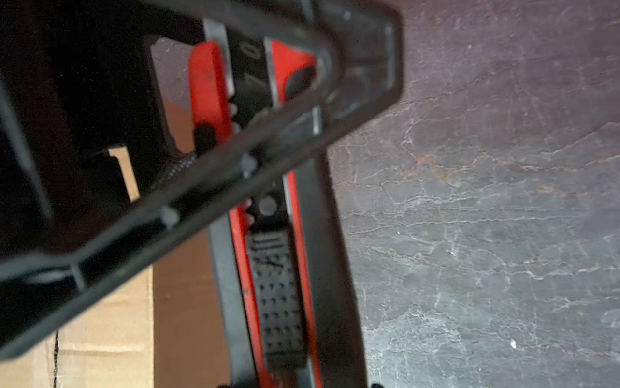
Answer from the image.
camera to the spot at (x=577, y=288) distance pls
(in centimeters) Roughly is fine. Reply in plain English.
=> Measured from the camera, the spot at (x=577, y=288) is 26 centimeters away.
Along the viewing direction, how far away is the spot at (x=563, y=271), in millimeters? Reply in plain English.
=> The camera is separated from the spot at (x=563, y=271) by 265 millimeters.
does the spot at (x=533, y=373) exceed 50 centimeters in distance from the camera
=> No
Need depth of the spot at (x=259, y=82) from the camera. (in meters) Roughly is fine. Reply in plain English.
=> From where the picture was taken, the spot at (x=259, y=82) is about 0.08 meters away.
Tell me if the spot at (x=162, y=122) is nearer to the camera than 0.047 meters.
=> No
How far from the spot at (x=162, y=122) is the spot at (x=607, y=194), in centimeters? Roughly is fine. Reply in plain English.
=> distance from the spot at (x=607, y=194) to the spot at (x=162, y=122) is roughly 32 centimeters
